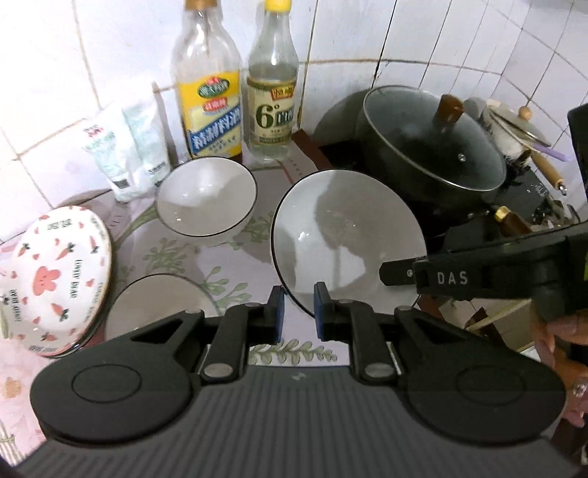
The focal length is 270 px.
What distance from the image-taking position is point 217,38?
0.238 meters

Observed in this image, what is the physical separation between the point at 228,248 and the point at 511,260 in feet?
0.961

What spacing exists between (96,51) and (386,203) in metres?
0.348

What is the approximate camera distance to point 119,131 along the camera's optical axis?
0.273 metres

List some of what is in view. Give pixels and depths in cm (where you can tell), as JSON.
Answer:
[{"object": "floral counter cloth", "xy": [176, 254], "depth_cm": 31.2}, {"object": "glass lid", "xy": [434, 147]}]

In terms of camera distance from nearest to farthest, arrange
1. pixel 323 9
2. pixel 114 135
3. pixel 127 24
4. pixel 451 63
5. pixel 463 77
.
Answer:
pixel 127 24 < pixel 114 135 < pixel 323 9 < pixel 451 63 < pixel 463 77

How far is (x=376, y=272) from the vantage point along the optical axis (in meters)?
0.208

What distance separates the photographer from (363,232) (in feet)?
0.714

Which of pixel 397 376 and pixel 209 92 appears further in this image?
pixel 209 92

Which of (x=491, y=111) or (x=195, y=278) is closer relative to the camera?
(x=195, y=278)

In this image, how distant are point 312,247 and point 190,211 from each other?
194mm

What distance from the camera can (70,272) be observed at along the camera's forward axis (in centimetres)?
25.3

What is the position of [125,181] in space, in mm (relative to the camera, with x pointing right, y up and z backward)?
(-223, 61, -307)

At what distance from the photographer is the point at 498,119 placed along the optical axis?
0.494 meters

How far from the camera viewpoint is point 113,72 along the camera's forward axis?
23.4cm

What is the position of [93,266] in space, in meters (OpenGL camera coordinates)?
(-0.244, -0.047, -0.263)

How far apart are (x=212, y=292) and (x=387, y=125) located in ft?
0.985

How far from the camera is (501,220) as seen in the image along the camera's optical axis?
10.54 inches
